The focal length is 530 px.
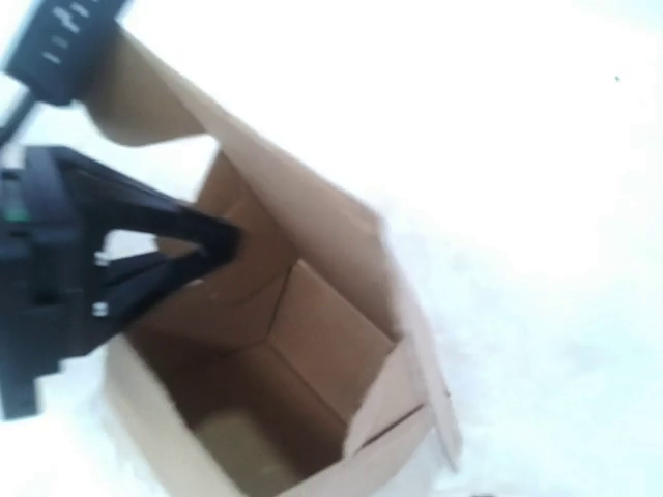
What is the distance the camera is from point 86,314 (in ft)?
0.551

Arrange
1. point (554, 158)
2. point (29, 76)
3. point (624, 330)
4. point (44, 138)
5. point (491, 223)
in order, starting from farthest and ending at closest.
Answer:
point (44, 138)
point (554, 158)
point (491, 223)
point (624, 330)
point (29, 76)

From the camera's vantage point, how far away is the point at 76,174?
0.168 meters

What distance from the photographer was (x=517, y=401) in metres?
0.268

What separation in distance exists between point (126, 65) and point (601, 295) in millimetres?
286

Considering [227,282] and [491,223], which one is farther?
[491,223]

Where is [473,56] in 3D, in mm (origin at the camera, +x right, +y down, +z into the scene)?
(132, -173, 449)

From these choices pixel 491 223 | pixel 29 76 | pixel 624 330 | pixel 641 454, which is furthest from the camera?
pixel 491 223

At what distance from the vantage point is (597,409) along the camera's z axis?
0.260 meters

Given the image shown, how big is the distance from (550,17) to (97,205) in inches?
19.44

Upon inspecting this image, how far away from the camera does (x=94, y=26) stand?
133 millimetres

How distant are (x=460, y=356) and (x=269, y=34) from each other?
0.365 m

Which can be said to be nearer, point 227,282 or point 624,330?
point 227,282

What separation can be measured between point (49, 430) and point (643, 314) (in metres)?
0.358

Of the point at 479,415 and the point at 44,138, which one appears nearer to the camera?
the point at 479,415

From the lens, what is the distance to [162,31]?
0.522 metres

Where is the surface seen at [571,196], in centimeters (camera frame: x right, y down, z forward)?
(17.0, -3.7, 34.6)

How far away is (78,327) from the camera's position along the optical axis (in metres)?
0.162

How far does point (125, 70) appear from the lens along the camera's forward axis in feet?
0.493

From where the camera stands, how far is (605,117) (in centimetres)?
39.1

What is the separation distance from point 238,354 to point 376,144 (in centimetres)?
19.0

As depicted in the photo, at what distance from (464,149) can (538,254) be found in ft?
0.334

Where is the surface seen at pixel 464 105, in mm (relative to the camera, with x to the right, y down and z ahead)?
(111, -116, 409)
